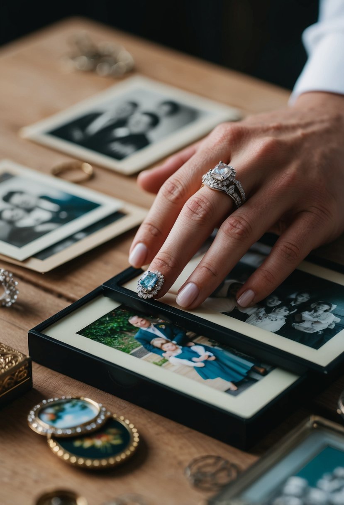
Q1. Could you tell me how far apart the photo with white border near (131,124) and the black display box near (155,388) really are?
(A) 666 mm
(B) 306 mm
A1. (B)

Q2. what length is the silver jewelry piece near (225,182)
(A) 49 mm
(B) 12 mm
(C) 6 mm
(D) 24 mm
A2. (D)

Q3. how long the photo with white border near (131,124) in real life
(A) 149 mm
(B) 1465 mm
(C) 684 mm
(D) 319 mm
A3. (A)

